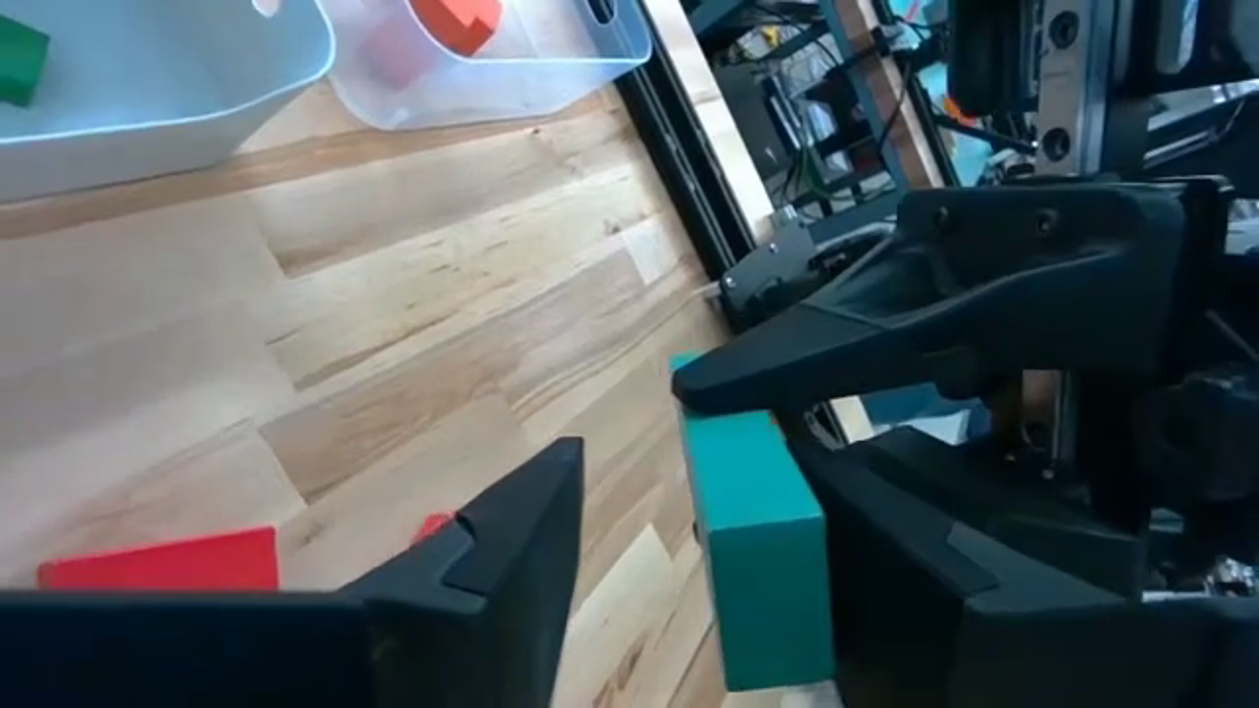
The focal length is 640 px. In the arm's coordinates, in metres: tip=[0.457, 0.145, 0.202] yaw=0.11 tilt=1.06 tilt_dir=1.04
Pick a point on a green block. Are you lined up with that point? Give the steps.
Green block: at (758, 512)
Where the gripper would land if lowered straight down: (692, 471)
Offset right in the image ~ -0.014 m (measured parallel to the ground, though from here the point appears right of the landing spot)
Offset up in the image ~ -0.012 m
Image right, in the arm's axes = (cos(yaw), sin(yaw)) = (cos(0.11), sin(0.11)) = (0.994, 0.110)
Image up, in the arm's axes = (-sin(yaw), cos(yaw)) = (-0.110, 0.994)
Move = offset right * image right + offset up * image up = -0.014 * (0.994, 0.110) + (-0.012) * (-0.110, 0.994) = (-0.013, -0.013) m
Goal = tip + move = (0.457, 0.145) + (-0.013, -0.013) = (0.444, 0.132) m
Distance to move = sqrt((-0.013)**2 + (-0.013)**2) = 0.018 m
Lined up (within 0.02 m)? 0.018 < 0.02, so yes
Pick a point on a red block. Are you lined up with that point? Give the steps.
Red block: at (225, 561)
Where the gripper would land if lowered straight down: (692, 471)
Offset right in the image ~ -0.019 m
Offset up in the image ~ -0.001 m
Image right, in the arm's axes = (cos(yaw), sin(yaw)) = (cos(0.11), sin(0.11)) = (0.994, 0.110)
Image up, in the arm's axes = (-sin(yaw), cos(yaw)) = (-0.110, 0.994)
Move = offset right * image right + offset up * image up = -0.019 * (0.994, 0.110) + (-0.001) * (-0.110, 0.994) = (-0.019, -0.003) m
Goal = tip + move = (0.457, 0.145) + (-0.019, -0.003) = (0.438, 0.142) m
Distance to move = sqrt((-0.019)**2 + (-0.003)**2) = 0.019 m
Lined up (within 0.02 m)? 0.019 < 0.02, so yes
